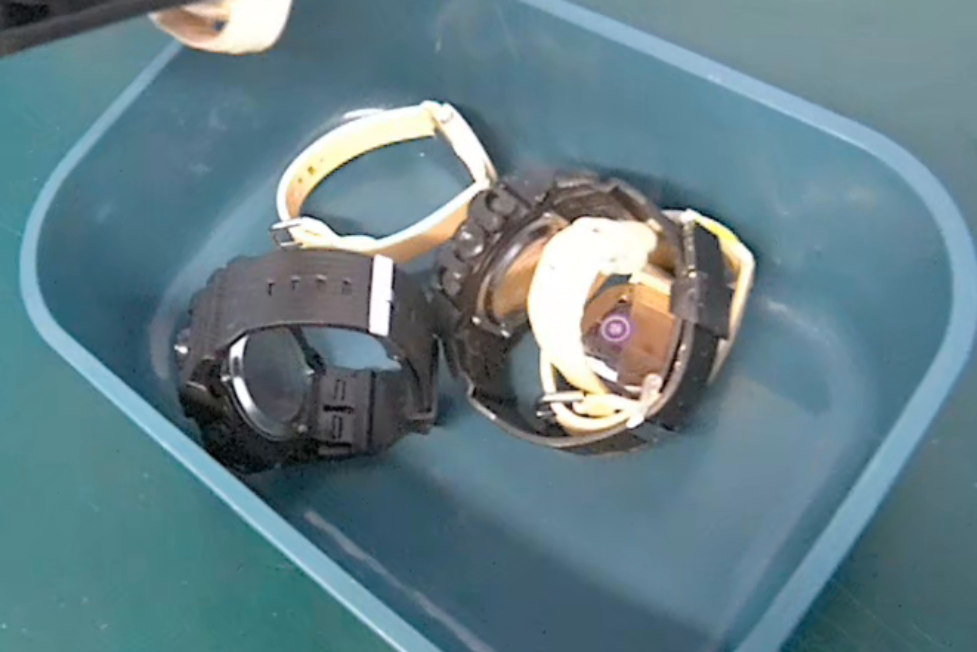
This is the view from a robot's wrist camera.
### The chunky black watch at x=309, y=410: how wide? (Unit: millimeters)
78 millimeters

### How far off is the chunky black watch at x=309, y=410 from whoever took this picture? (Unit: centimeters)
30.5 centimeters

